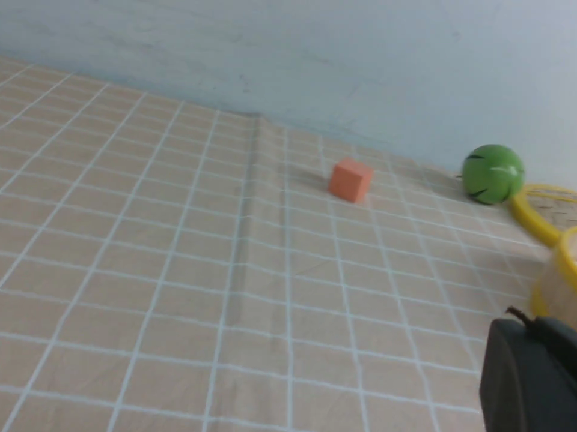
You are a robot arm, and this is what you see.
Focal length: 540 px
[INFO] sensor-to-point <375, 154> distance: 80 centimetres
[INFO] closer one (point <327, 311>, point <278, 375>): Point <278, 375>
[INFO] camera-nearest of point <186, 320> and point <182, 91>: Point <186, 320>
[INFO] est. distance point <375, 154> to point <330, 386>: 49 centimetres
